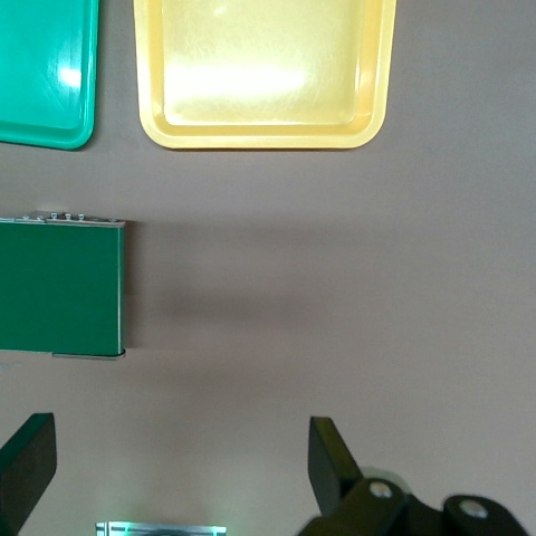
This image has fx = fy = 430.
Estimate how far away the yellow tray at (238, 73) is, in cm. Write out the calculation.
True size ≈ 26.2 cm
Opposite edges: (139, 74), (388, 74)
Size in the image = 388 - 139 = 249 px
Distance from the camera = focal length × true size / size in the image = 430 × 26.2 / 249 = 45.2 cm
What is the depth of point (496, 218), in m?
0.520
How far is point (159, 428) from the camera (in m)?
0.604
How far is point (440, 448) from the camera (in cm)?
61.0
